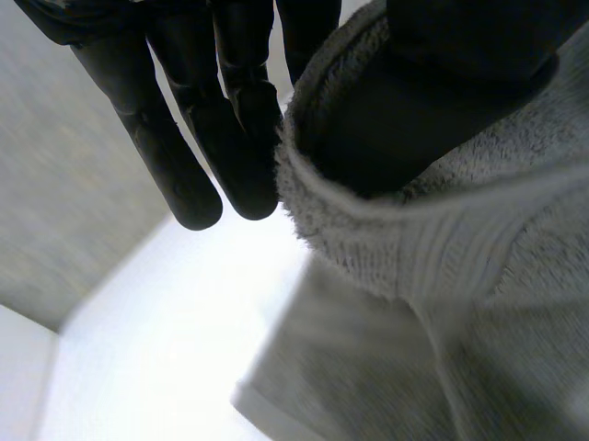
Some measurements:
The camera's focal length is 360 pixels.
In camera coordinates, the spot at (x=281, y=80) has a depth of 749 millimetres.
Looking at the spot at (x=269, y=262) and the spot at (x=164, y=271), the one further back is the spot at (x=164, y=271).
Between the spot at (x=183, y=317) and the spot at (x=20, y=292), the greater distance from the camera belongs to the spot at (x=20, y=292).
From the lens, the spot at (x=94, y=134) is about 628 millimetres away.
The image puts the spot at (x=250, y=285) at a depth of 453 millimetres.
